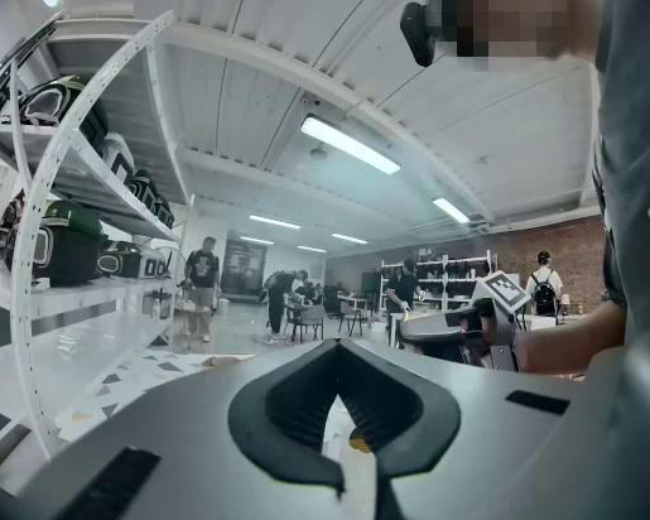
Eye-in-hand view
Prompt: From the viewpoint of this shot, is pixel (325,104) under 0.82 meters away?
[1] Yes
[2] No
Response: 2

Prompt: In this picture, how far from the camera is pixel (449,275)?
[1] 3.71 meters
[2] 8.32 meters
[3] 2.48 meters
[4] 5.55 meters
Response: 1

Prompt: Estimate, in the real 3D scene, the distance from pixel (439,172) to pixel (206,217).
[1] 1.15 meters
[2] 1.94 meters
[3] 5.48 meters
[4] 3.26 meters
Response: 3

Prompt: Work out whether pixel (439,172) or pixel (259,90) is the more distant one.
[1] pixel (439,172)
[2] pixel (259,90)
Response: 1

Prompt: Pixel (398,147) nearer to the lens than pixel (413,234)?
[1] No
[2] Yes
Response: 2

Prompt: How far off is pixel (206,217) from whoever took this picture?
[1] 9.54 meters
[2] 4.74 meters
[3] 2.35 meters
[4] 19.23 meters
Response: 2

